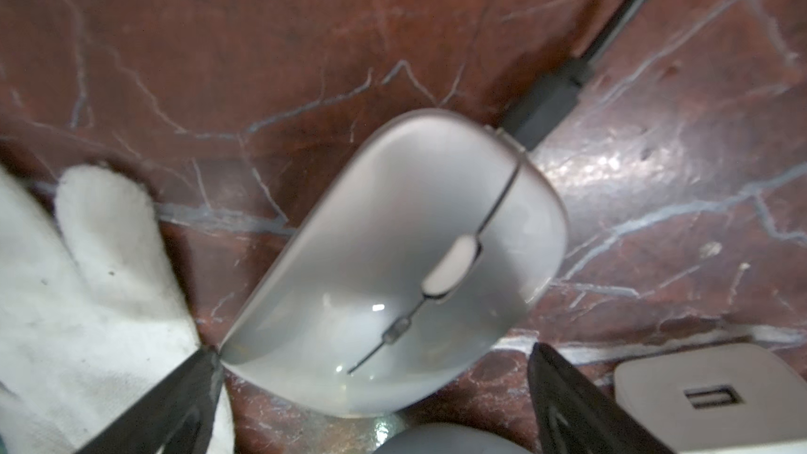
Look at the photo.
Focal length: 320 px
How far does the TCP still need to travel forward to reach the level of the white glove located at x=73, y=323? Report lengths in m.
0.014 metres
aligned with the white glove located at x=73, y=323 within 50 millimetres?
no
